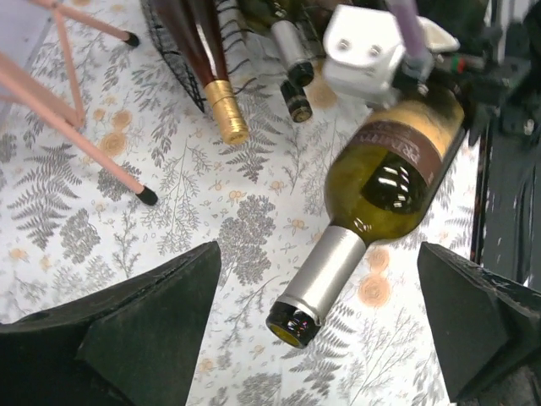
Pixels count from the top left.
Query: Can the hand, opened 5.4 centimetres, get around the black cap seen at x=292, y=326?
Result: yes
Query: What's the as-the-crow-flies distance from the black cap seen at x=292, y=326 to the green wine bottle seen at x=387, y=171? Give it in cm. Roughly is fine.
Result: 11 centimetres
